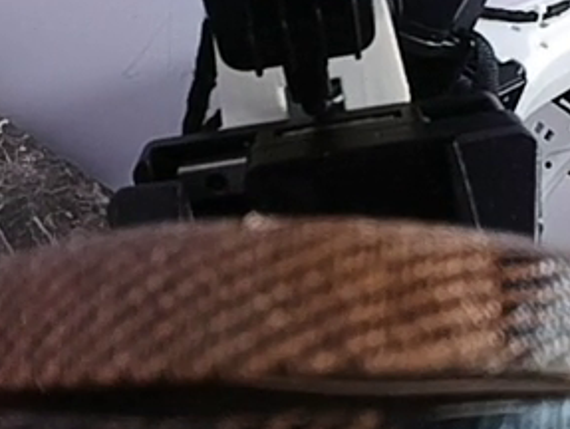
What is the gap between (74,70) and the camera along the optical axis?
0.763 meters

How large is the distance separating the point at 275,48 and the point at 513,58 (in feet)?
0.740

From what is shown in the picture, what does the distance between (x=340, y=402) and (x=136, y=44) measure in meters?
0.765

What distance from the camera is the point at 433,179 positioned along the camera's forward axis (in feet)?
0.539

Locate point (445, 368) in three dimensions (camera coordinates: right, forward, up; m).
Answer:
(0.008, 0.032, -0.008)

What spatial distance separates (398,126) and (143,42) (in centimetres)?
63.3

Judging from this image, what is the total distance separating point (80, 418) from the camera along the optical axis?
0.104ft

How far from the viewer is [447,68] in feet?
0.858

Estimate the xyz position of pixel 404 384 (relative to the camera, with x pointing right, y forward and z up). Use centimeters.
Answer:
(0.6, 3.2, -0.8)

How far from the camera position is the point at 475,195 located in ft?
0.478

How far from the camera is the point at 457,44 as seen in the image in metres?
0.250

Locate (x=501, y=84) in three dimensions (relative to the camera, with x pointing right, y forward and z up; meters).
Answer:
(0.102, 0.306, 0.060)

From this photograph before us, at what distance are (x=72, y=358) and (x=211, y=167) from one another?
5.78 inches

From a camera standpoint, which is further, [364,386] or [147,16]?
[147,16]

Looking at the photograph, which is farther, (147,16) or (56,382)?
(147,16)

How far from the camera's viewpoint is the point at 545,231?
0.805m

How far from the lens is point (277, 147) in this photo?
6.72 inches

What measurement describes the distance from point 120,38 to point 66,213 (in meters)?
0.232

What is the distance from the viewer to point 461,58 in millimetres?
259

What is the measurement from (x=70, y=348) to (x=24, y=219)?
0.591 meters
